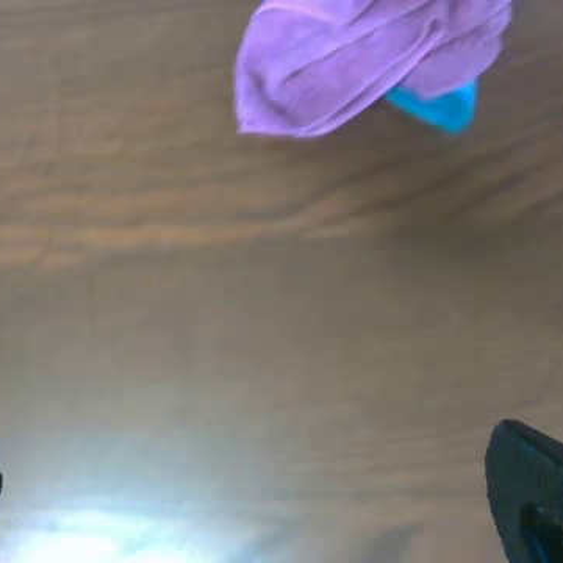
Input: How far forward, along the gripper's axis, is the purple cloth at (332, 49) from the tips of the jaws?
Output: approx. 10.7 in
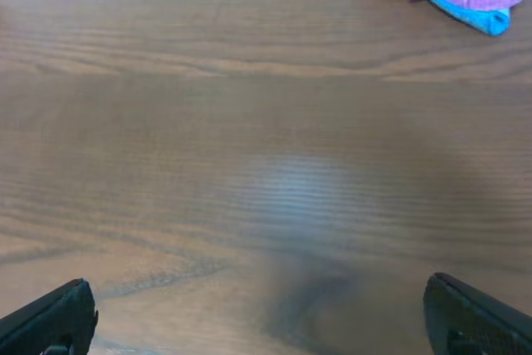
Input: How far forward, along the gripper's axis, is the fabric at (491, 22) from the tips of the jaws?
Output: approx. 10.7 in
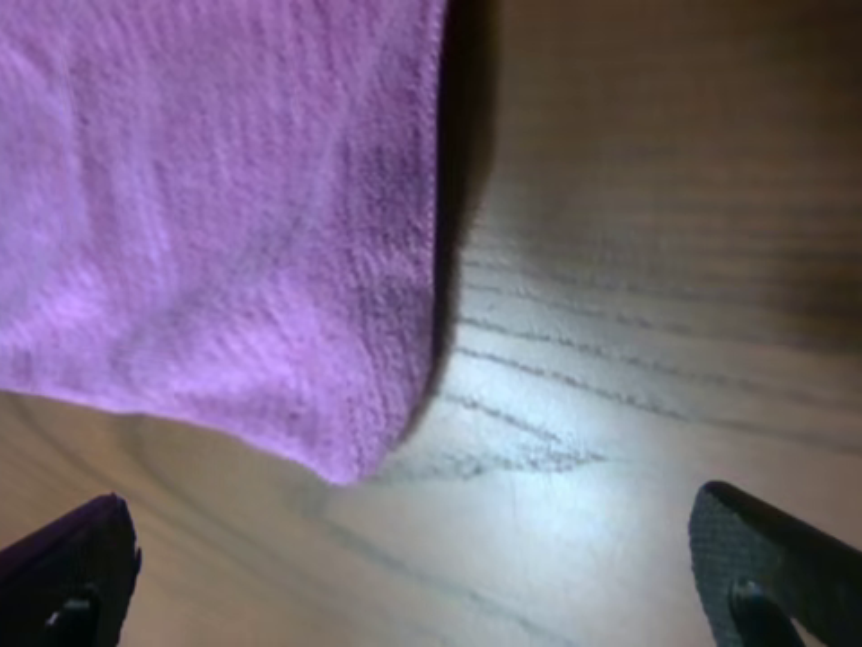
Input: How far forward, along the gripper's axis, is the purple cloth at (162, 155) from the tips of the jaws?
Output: approx. 4.9 in
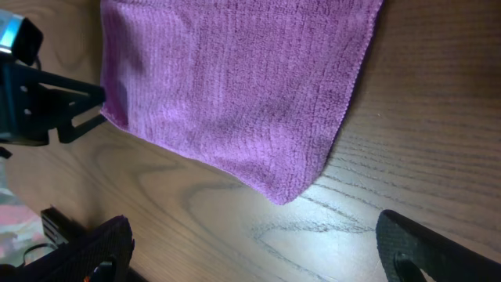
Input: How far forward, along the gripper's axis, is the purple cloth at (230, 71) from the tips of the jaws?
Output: approx. 5.8 in
